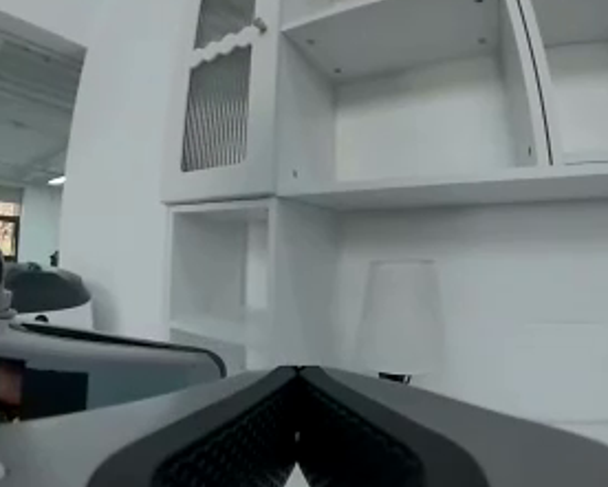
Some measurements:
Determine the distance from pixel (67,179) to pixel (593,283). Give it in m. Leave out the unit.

2.157

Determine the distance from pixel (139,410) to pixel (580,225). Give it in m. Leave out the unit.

0.709

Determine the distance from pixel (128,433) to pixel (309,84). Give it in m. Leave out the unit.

0.690

